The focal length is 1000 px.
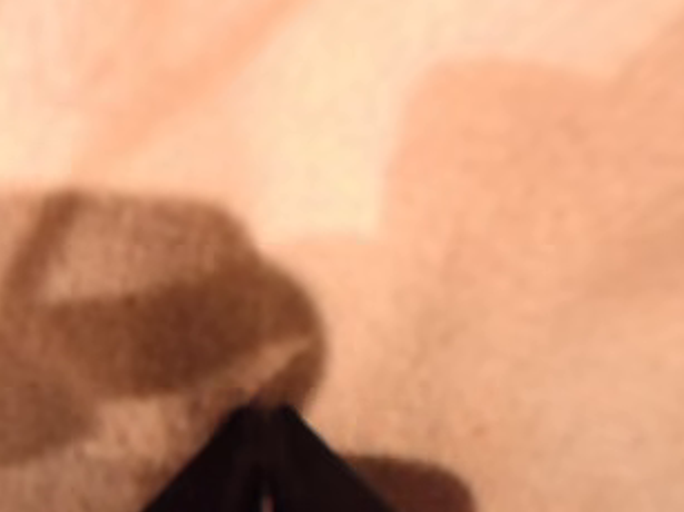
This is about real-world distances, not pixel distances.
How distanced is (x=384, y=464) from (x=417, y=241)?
3.0cm

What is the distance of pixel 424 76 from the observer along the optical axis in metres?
0.132

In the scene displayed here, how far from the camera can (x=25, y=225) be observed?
4.90 inches

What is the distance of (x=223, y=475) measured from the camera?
10.9cm

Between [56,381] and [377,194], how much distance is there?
0.048m

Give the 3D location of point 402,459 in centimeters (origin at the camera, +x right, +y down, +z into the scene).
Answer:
(0.8, 2.7, 13.5)

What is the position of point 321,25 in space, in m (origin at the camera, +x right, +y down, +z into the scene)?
(-0.003, -0.030, 0.131)

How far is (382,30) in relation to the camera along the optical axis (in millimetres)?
131

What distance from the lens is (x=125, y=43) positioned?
5.00 inches

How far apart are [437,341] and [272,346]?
0.072ft

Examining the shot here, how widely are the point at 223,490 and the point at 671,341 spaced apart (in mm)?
63

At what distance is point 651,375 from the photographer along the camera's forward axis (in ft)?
0.444

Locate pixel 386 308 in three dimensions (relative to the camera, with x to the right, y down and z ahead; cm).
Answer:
(0.6, 0.7, 13.4)

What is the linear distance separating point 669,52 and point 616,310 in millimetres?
33

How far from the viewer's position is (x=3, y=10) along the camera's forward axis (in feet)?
0.413

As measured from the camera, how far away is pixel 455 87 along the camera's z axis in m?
0.132

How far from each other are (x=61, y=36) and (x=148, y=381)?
0.046m

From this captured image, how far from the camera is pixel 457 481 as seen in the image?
13.7 centimetres
